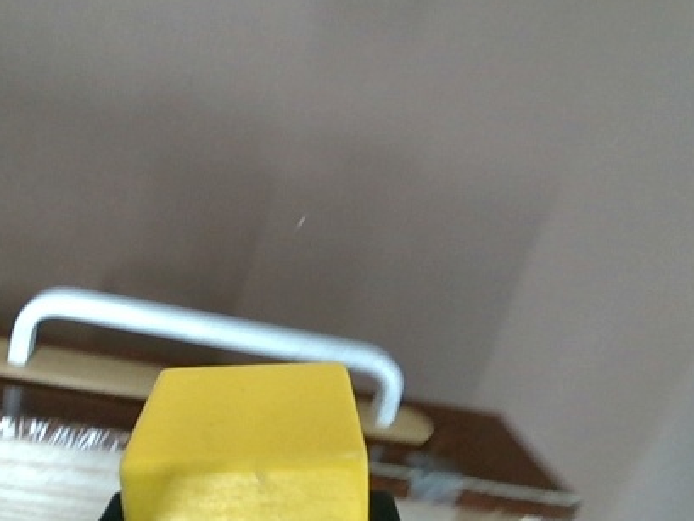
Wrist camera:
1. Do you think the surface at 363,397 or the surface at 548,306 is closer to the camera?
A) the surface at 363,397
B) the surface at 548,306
A
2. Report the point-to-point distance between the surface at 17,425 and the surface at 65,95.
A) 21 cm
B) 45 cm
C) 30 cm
A
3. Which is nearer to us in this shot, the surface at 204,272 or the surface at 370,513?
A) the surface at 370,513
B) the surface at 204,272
A
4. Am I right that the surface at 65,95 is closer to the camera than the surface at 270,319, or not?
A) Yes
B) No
A
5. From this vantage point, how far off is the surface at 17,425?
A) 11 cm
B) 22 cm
B
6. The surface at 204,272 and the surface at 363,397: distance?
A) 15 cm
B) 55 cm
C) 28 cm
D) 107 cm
A
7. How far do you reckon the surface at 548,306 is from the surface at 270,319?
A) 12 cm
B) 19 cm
B
